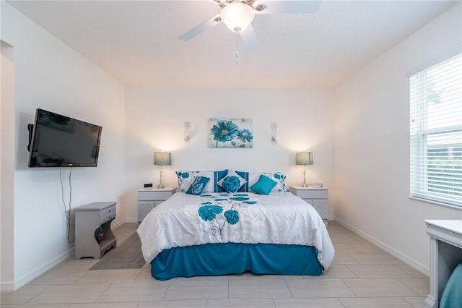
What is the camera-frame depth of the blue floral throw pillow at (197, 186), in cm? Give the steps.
Edge pixels: (185, 193), (209, 177)
True span parallel to the image plane ≈ 46.9 cm
Span in the image = √((209 − 185)² + (193 − 177)²) = 29 px
Focal length ≈ 210 px
Distance from the camera = focal length × true span / span in the image = 210 × 46.9 / 29 = 339.6 cm
